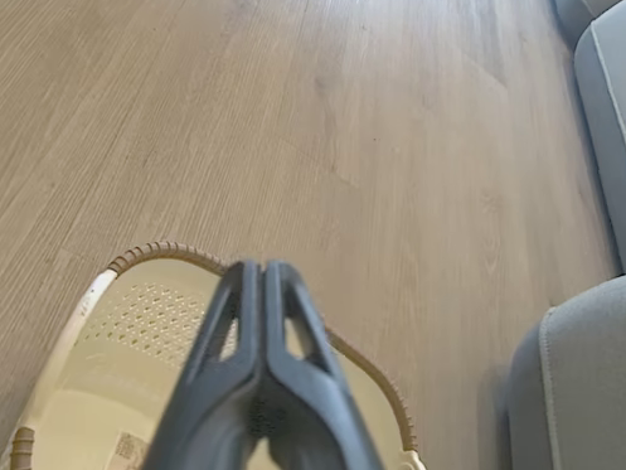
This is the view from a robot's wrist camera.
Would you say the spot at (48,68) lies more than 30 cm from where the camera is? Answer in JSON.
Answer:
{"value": true}
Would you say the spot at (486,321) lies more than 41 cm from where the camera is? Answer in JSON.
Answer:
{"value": true}
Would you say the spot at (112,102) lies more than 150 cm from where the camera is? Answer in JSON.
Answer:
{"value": false}
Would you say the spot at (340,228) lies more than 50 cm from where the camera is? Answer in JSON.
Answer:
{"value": true}
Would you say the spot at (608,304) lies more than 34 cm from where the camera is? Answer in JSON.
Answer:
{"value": true}
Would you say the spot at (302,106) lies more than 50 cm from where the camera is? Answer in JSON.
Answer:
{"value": true}
